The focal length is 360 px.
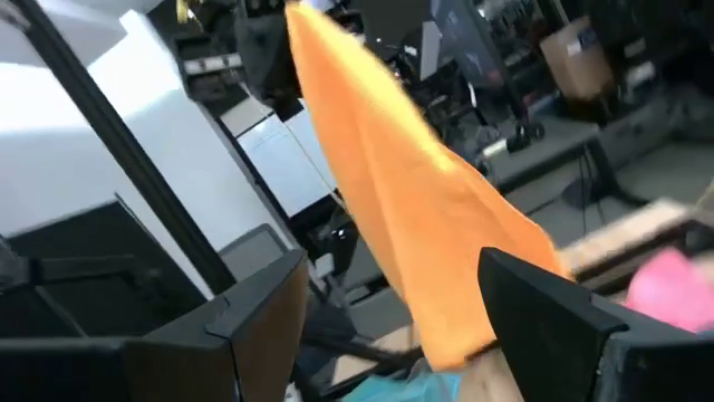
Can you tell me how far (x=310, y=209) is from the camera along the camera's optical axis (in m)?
3.477

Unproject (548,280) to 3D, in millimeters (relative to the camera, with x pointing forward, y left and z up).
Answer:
(81, -42, -18)

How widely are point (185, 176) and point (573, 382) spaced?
3.299 metres

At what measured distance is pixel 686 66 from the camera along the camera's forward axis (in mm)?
2280

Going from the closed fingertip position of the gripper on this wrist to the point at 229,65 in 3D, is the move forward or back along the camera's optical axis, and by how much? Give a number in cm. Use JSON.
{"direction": "forward", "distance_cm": 21.8}

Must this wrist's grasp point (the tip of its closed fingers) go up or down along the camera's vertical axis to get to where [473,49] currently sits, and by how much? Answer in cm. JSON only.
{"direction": "up", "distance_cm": 47.4}

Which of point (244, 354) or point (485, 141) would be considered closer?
point (244, 354)

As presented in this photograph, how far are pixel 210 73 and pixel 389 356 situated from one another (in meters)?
0.523

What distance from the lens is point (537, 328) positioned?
77mm

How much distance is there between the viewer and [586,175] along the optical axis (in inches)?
108.16

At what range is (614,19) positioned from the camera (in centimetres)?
187.6

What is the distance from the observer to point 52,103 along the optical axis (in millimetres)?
2525

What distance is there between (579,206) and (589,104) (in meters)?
0.771

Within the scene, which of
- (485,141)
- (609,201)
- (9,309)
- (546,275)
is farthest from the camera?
(609,201)

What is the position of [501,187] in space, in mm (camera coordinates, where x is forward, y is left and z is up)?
(917, -348, 39)

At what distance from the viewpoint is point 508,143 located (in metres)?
1.081

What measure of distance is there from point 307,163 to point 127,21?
6.249 feet

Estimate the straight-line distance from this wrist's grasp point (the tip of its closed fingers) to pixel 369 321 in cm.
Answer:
271.7

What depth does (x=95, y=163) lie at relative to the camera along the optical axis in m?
2.595

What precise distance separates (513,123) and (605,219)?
1.484 meters

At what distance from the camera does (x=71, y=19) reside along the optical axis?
2705 millimetres

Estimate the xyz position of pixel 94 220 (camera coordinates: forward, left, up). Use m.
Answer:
(2.410, 1.810, -0.122)

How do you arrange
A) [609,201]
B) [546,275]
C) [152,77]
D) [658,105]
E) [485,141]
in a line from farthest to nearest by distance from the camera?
[152,77]
[658,105]
[609,201]
[485,141]
[546,275]

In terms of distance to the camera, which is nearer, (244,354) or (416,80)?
(244,354)

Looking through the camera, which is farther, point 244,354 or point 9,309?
point 9,309

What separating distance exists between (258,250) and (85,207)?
1.459 m

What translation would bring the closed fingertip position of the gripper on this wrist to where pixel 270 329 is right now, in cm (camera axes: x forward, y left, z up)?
(-3.5, 3.0, -0.8)
